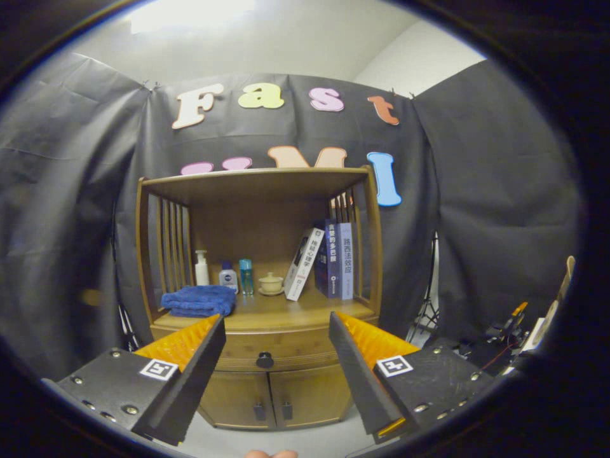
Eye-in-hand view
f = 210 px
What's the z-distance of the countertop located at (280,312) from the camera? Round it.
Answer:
Around 0.50 meters.
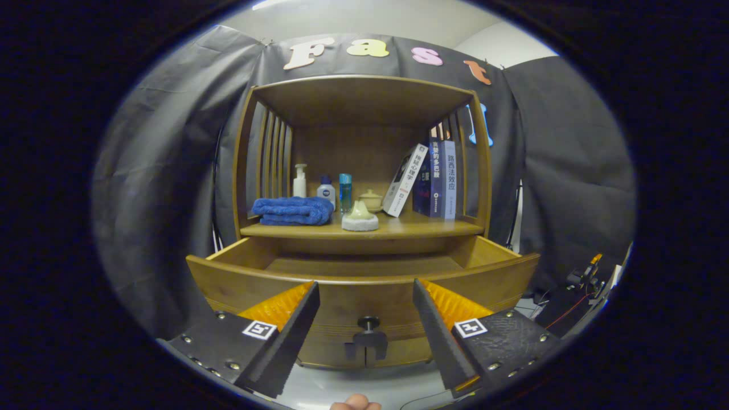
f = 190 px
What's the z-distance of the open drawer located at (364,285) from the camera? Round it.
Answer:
Around 0.18 meters.
